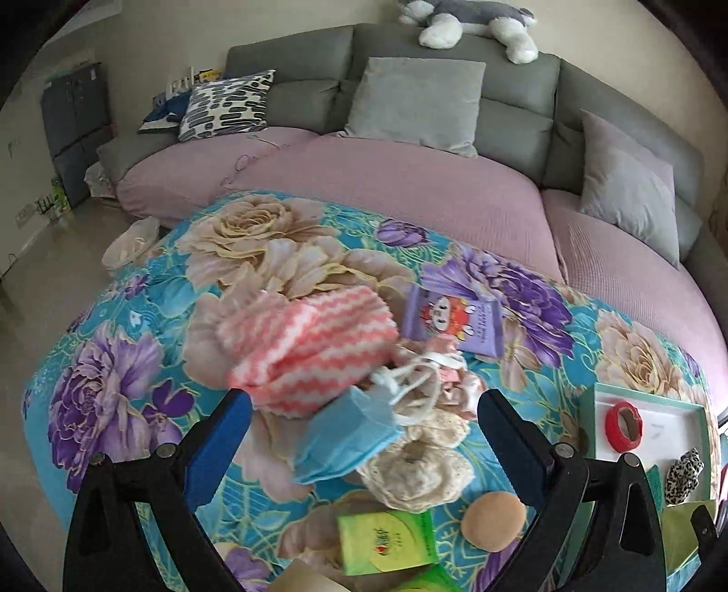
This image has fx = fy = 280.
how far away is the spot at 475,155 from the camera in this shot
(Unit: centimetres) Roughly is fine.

Depth: 64 centimetres.

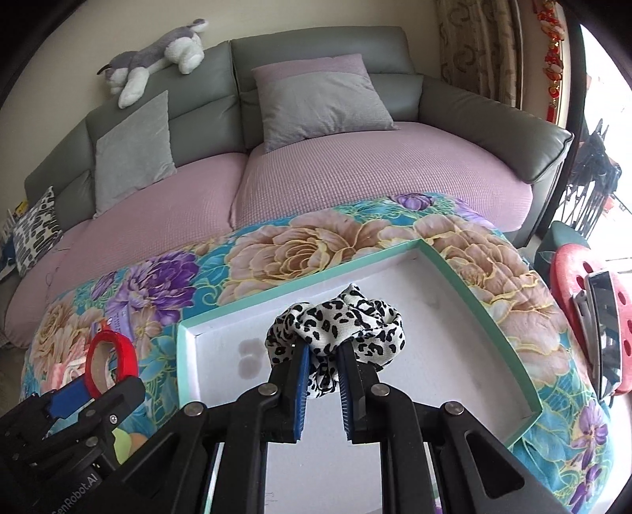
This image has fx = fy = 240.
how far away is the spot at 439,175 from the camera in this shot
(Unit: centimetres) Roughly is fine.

Depth: 44 centimetres.

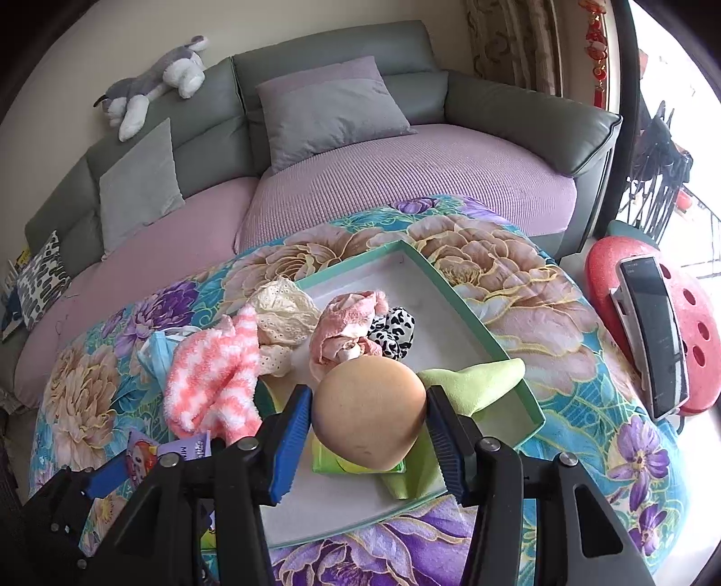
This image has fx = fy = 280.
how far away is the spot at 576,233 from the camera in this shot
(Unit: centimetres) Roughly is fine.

Depth: 63 centimetres.

